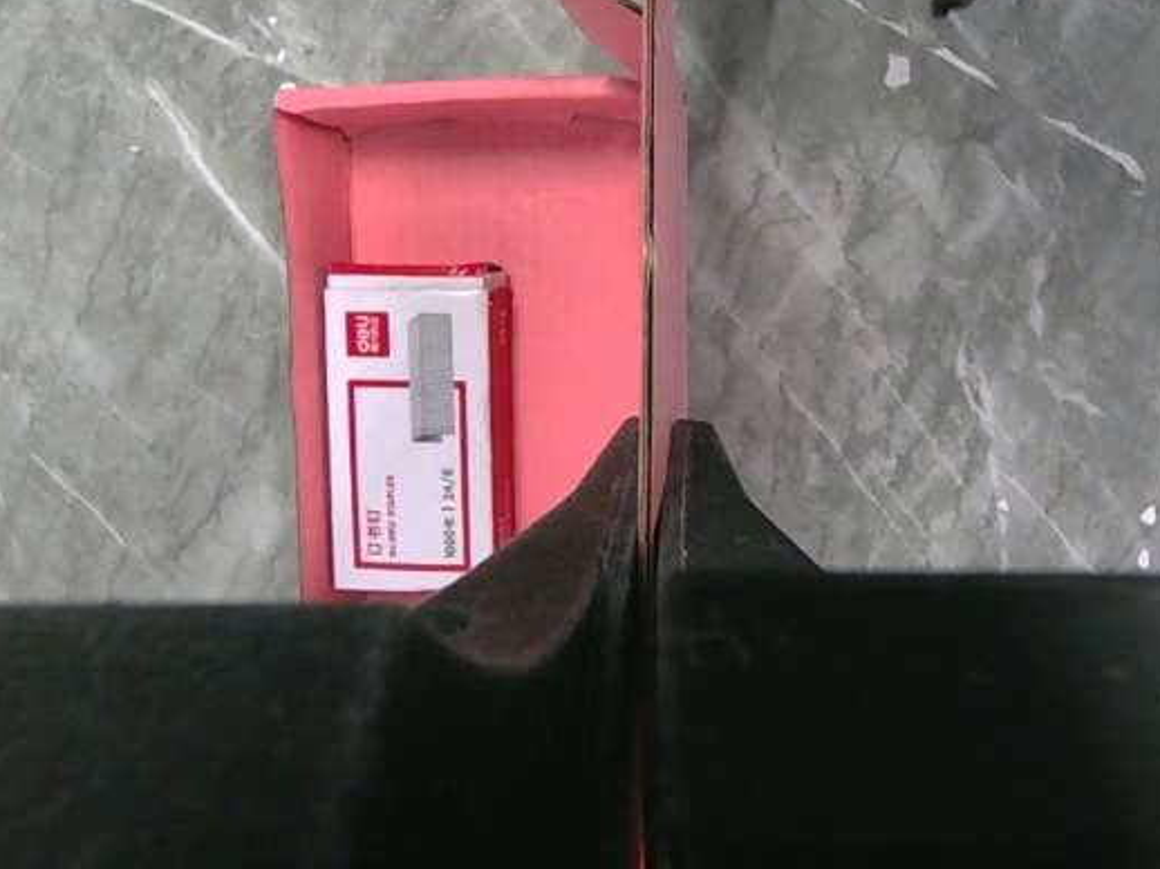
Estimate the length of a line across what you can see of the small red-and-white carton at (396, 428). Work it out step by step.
True span ≈ 3.9 cm
Endpoints: (329, 429), (508, 427)
Span in the image = sqrt((508 - 329)^2 + (429 - 427)^2) = 179 px
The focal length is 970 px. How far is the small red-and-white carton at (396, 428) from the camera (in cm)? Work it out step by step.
Depth = focal length * true span / span in the image = 970 * 3.9 / 179 = 21.1 cm
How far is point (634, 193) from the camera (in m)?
0.221
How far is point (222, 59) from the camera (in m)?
0.226
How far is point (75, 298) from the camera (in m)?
0.230
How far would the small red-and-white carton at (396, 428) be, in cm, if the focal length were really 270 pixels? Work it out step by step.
Depth = focal length * true span / span in the image = 270 * 3.9 / 179 = 5.9 cm
